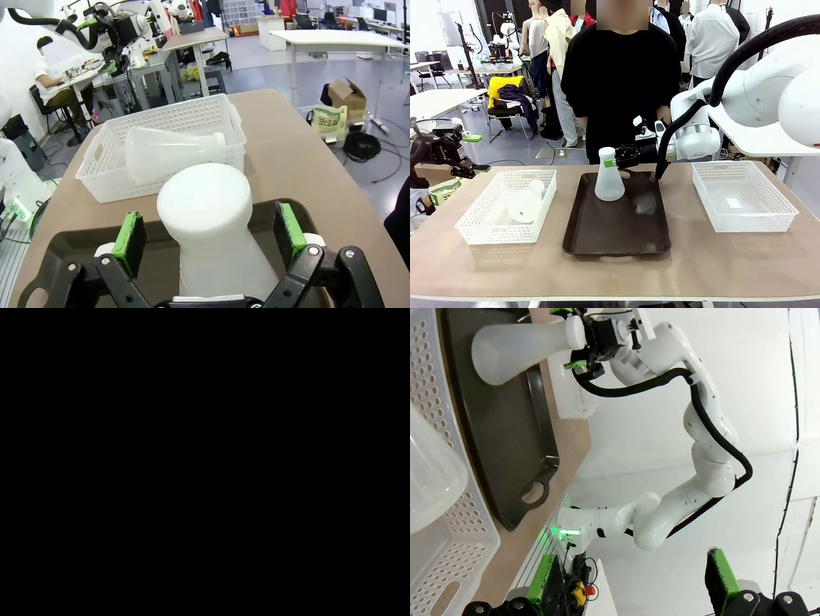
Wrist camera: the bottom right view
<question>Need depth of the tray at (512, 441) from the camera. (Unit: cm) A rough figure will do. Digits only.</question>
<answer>49</answer>
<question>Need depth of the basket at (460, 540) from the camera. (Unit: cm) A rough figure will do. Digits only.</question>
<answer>30</answer>
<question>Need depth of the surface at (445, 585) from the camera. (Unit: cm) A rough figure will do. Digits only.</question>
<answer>23</answer>
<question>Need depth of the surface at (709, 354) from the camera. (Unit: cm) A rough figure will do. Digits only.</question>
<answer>144</answer>
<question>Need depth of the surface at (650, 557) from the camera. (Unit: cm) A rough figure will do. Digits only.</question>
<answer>205</answer>
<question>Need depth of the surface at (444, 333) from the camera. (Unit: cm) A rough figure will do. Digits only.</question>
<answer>30</answer>
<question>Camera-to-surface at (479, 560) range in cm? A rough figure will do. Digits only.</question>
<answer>27</answer>
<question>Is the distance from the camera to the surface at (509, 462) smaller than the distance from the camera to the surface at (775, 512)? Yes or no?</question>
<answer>yes</answer>
